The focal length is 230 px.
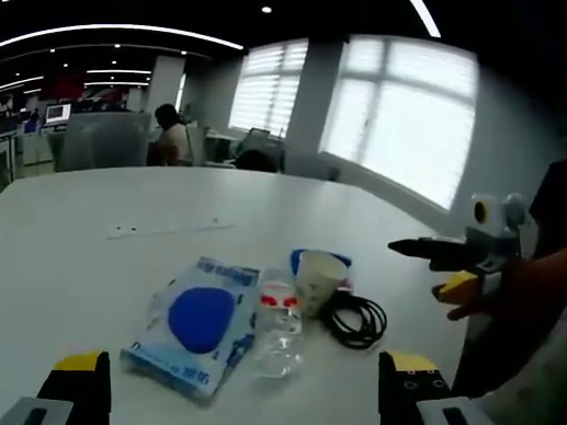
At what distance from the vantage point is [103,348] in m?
0.167

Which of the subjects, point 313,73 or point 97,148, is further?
point 313,73

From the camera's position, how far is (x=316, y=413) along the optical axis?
17.7 centimetres

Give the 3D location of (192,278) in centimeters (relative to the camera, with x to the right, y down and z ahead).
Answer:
(-13.5, 9.8, 31.9)

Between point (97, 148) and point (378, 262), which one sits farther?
point (97, 148)

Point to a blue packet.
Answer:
[297, 261]

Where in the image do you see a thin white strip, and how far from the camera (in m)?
[169,230], 0.431 m

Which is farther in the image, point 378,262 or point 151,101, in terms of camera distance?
point 151,101

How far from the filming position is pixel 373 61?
219.9cm

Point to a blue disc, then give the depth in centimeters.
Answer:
[194, 323], 24.4 centimeters

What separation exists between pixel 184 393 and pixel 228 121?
4931 mm

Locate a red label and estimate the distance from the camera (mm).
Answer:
(268, 300), 270 mm

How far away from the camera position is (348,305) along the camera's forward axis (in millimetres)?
366

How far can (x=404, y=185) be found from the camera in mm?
2090

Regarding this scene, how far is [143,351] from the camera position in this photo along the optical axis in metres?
0.184

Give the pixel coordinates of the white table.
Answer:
(35,285)

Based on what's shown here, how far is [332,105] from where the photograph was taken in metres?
2.729

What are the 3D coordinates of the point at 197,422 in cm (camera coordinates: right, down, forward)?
(-7.5, 19.3, 13.9)

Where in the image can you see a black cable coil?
[356,319]

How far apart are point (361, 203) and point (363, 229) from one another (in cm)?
34.5

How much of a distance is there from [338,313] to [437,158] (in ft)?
6.932

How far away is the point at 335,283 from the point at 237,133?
441.2cm

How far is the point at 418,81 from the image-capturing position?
6.014ft
